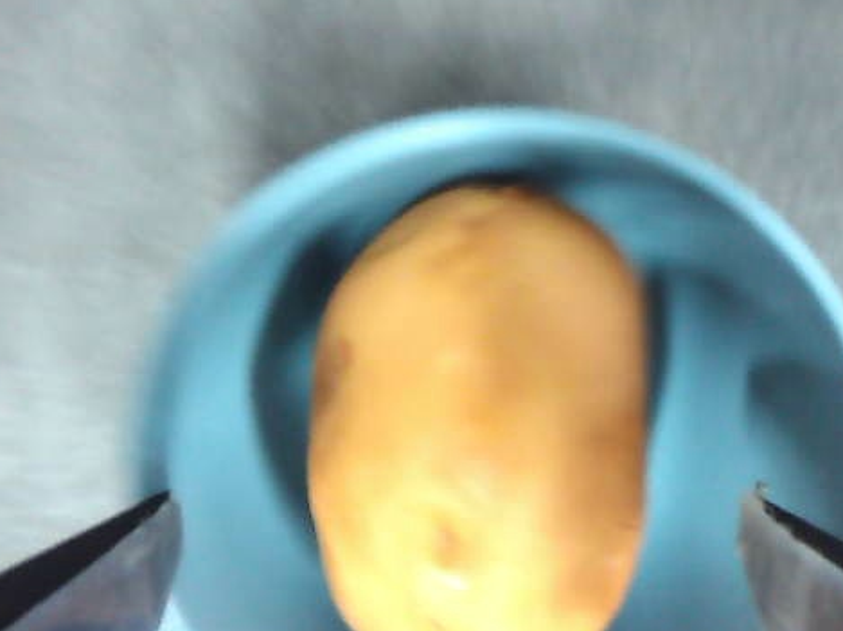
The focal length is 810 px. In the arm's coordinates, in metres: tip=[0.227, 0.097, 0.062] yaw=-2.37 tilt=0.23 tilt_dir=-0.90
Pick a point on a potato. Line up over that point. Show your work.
Potato: at (479, 423)
Where the gripper would land: (473, 507)
Offset right in the picture ~ 0.001 m
Offset up in the picture ~ 0.013 m
Picture right, in the arm's axes = (cos(yaw), sin(yaw)) = (cos(-2.37), sin(-2.37)) = (-0.717, -0.697)
Picture up, in the arm's axes = (-sin(yaw), cos(yaw)) = (0.697, -0.717)
Move = offset right * picture right + offset up * picture up = 0.001 * (-0.717, -0.697) + 0.013 * (0.697, -0.717) = (0.008, -0.010) m
Goal = tip + move = (0.227, 0.097) + (0.008, -0.010) = (0.235, 0.087) m
Length of the move = sqrt(0.008**2 + (-0.010)**2) = 0.013 m
Lined up already (within 0.02 m)? 0.013 < 0.02, so yes
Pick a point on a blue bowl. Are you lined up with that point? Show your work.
Blue bowl: at (784, 396)
Where the gripper would land: (473, 507)
Offset right in the picture ~ 0.058 m
Offset up in the picture ~ 0.016 m
Picture right, in the arm's axes = (cos(yaw), sin(yaw)) = (cos(-2.37), sin(-2.37)) = (-0.717, -0.697)
Picture up, in the arm's axes = (-sin(yaw), cos(yaw)) = (0.697, -0.717)
Move = offset right * picture right + offset up * picture up = 0.058 * (-0.717, -0.697) + 0.016 * (0.697, -0.717) = (-0.030, -0.052) m
Goal = tip + move = (0.227, 0.097) + (-0.030, -0.052) = (0.197, 0.045) m
Length of the move = sqrt((-0.030)**2 + (-0.052)**2) = 0.060 m
Lined up (within 0.02 m)? 0.060 >= 0.02, so no
